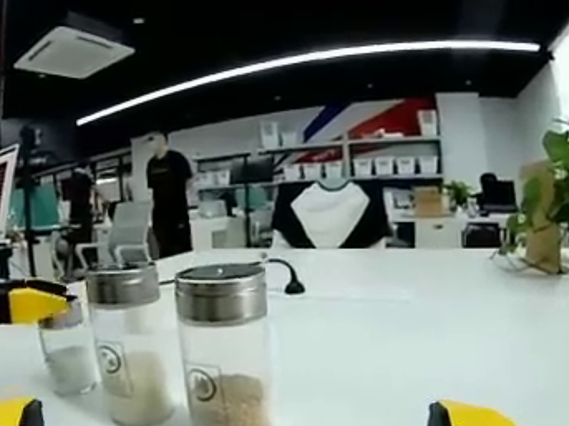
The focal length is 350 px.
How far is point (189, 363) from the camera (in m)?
0.199
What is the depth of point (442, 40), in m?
2.715
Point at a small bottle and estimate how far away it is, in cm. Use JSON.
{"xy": [65, 340], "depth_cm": 27.7}
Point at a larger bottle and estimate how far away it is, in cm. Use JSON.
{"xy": [226, 365], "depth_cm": 19.2}
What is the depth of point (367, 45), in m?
3.094
